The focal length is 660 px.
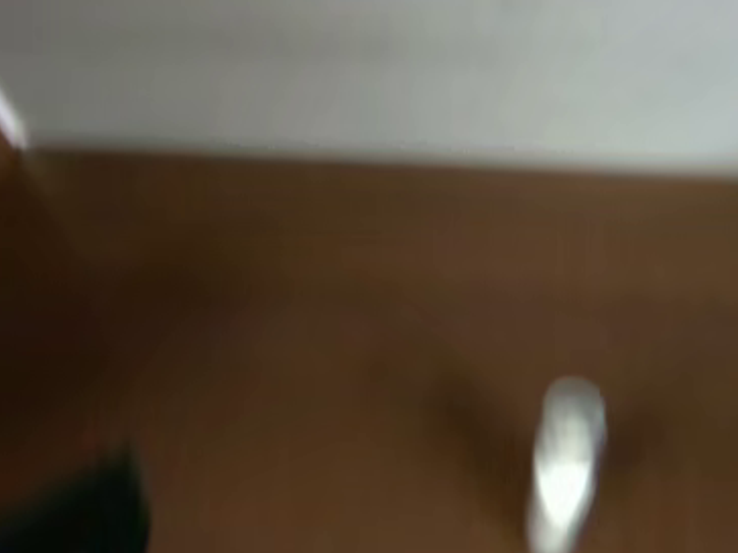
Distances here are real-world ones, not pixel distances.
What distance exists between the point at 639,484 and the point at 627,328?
5.06 inches

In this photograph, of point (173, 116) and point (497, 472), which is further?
point (173, 116)

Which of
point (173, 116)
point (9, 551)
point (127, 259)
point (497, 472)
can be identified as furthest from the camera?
point (173, 116)

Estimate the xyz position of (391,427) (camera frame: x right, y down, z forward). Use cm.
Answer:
(1.8, 10.9, 48.6)

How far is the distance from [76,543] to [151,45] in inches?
24.69

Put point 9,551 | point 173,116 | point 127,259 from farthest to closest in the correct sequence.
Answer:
point 173,116
point 127,259
point 9,551

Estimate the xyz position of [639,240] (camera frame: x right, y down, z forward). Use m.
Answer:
(0.242, -0.031, 0.563)

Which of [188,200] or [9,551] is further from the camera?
[188,200]

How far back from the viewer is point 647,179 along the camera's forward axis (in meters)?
0.609

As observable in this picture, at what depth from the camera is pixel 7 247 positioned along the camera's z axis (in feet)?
2.203

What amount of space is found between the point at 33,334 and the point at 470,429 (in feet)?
1.222

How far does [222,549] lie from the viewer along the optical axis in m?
0.451

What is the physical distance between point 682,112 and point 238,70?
1.358 feet

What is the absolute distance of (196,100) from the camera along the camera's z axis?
2.228ft

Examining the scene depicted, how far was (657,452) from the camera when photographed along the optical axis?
440mm

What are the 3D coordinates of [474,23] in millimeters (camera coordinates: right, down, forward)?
(89, -214, 542)

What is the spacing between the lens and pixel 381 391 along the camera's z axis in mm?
508

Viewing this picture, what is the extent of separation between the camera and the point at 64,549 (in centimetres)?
8.4

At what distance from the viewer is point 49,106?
0.730 m

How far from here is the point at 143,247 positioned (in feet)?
2.118

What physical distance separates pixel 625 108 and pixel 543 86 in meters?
0.078

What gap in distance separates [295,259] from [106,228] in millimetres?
194

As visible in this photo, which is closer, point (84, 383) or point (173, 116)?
point (84, 383)
